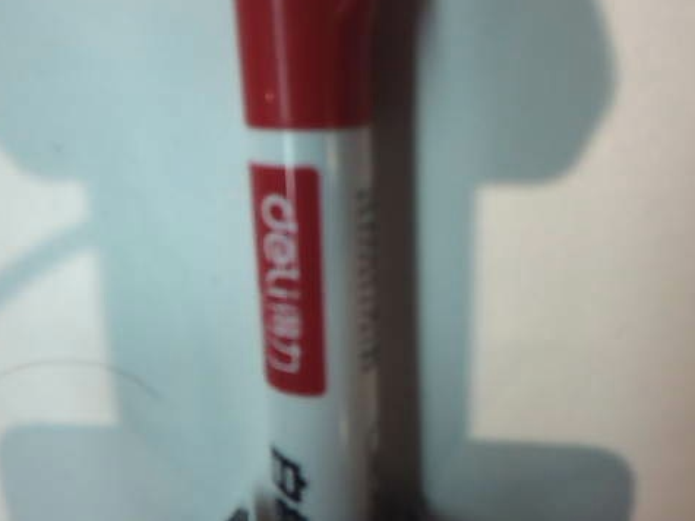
i need the depth for the spot at (498, 171)
I need it in m. Reply in plain English.
It's 0.083 m away.
what depth is the red-capped marker at (303, 270) at
I need it in m. Reply in plain English.
That's 0.072 m.
What's the z-distance of the spot at (625, 360) from the camera in m? Reply in plain English.
0.086 m from the camera.
How far back from the lens is the spot at (95, 171) in m? Reply in plain English.
Approximately 0.090 m.
